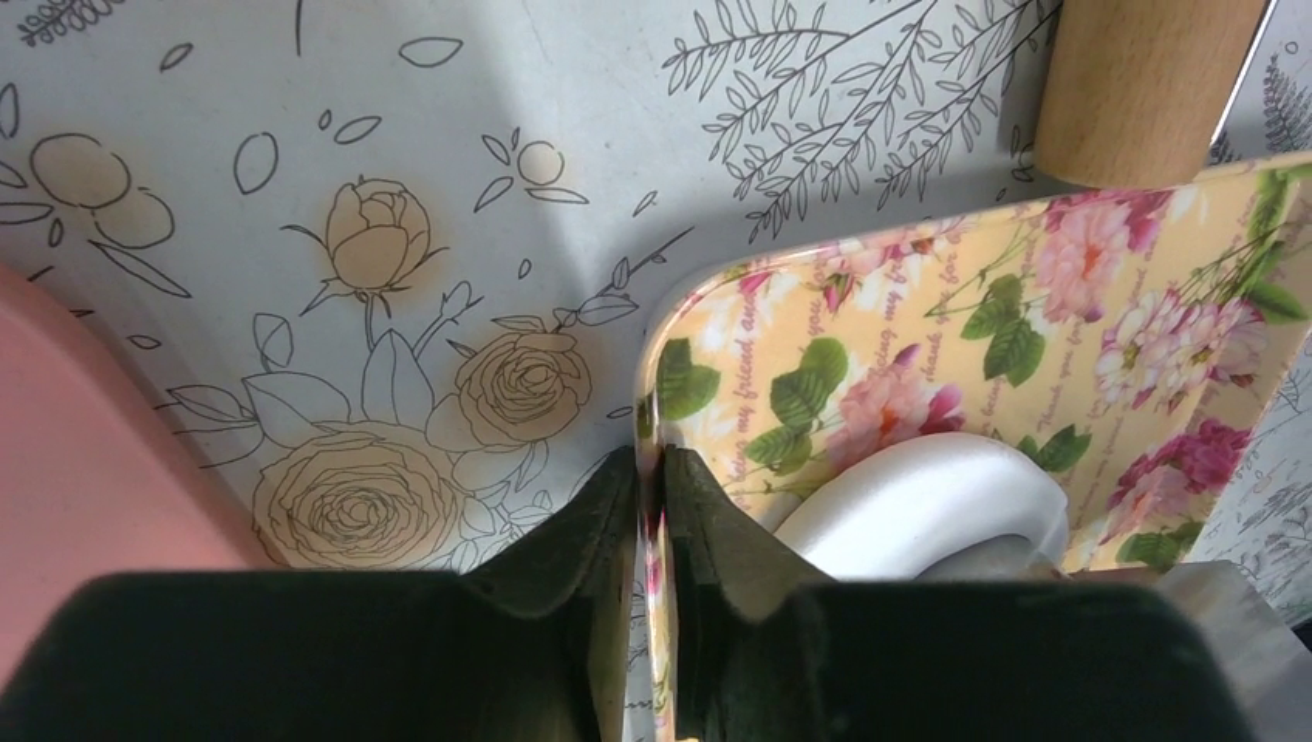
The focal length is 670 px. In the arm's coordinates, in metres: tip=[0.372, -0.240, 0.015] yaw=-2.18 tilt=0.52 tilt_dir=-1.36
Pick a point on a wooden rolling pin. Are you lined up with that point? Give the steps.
Wooden rolling pin: pixel (1150, 54)
Going straight down, the gripper lands at: (649, 461)
Offset right in the image ≈ 0.085 m
Offset up in the image ≈ 0.083 m
Image right, in the arm's axes = (cos(yaw), sin(yaw)) = (cos(-2.18), sin(-2.18)) = (-0.572, -0.820)
Image up, in the arm's axes = (-sin(yaw), cos(yaw)) = (0.820, -0.572)
Move = offset right · image right + offset up · image up = 0.085 · (-0.572, -0.820) + 0.083 · (0.820, -0.572) = (0.019, -0.117) m
Goal = tip + move = (0.372, -0.240) + (0.019, -0.117) = (0.391, -0.357) m
Length of the move = √(0.019² + (-0.117)²) = 0.119 m
Lined up (within 0.02 m)? 0.119 ≥ 0.02, so no
